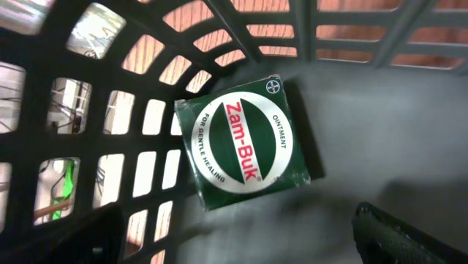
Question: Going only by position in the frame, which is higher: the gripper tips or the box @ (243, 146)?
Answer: the box @ (243, 146)

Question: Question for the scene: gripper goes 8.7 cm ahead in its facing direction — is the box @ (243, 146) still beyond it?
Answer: no

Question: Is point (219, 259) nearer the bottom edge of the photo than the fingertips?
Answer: yes

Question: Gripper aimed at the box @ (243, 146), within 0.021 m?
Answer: yes

